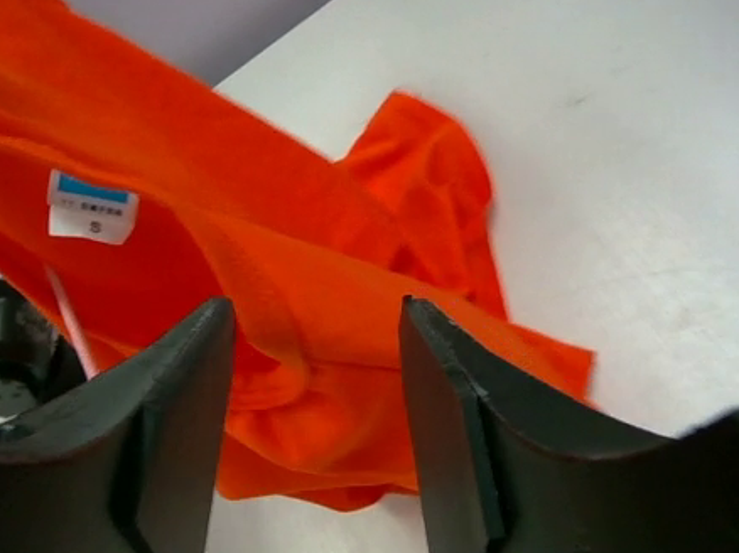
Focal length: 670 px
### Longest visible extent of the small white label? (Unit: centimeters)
2.5 centimetres

